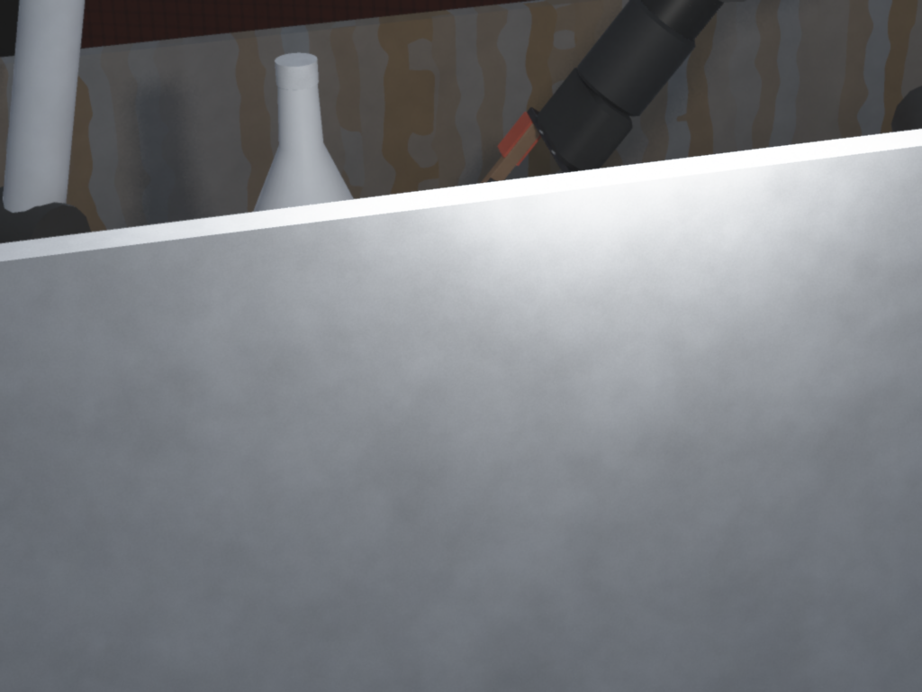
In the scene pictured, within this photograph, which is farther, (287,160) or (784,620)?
(287,160)

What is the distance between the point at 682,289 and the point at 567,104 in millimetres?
606

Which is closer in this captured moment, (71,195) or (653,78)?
(653,78)

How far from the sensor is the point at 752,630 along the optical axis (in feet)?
3.817

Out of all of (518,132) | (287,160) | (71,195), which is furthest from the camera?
(71,195)

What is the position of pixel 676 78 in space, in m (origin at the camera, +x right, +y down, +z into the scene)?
(0.212, -0.262, 2.177)

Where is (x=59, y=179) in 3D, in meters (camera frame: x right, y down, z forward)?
(-0.323, -0.134, 1.781)

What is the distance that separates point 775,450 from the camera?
1.119 meters

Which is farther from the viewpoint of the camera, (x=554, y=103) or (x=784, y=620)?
(x=554, y=103)

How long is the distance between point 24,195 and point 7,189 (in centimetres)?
1.8

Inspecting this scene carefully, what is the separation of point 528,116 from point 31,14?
0.399m

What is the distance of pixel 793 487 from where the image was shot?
1131mm

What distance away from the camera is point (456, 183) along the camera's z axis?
2.163 metres

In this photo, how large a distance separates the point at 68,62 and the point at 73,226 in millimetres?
133

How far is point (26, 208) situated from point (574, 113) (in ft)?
1.504

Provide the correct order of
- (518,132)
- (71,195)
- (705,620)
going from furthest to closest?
(71,195), (518,132), (705,620)

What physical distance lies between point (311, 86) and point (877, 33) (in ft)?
2.768

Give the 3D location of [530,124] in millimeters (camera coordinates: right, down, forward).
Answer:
(54, -170, 1705)

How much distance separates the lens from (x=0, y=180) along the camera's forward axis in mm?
2043

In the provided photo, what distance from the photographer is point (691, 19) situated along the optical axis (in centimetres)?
160.3

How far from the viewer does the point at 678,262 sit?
105.8cm

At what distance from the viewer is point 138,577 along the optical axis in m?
1.054

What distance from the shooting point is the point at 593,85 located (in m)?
1.620
